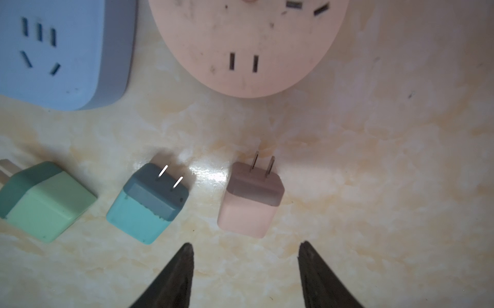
<question>Robot self-check: advance 0.086 m in gripper direction; still short of the pink two-pin plug at pixel (251, 200)? (yes/no)</question>
<answer>no</answer>
<question>Gripper-to-pink two-pin plug at pixel (251, 200) alignment offset, please. Report lengths in m. Reply in plain English.</question>
<answer>0.006 m to the right and 0.005 m up, then it's aligned.</answer>
